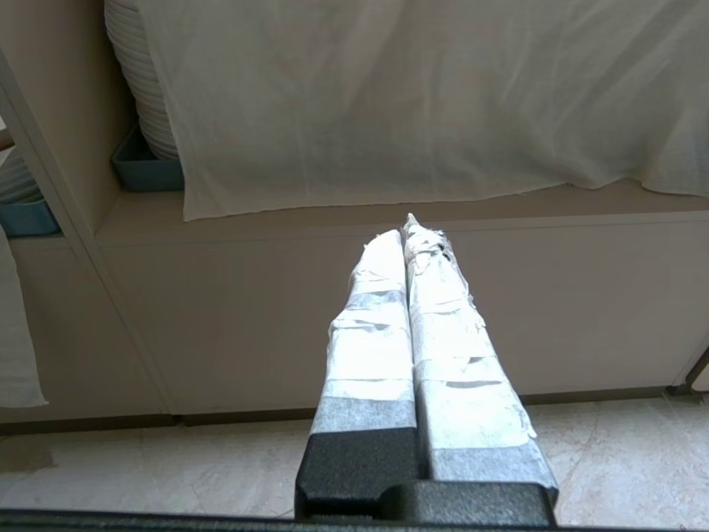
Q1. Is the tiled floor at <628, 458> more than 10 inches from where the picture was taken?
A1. Yes

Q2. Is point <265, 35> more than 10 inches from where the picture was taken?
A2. Yes

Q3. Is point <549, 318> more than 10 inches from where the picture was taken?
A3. Yes

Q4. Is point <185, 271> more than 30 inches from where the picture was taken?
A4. No

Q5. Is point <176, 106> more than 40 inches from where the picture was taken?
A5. No

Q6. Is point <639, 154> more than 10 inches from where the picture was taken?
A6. Yes

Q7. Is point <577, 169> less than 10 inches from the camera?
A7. No

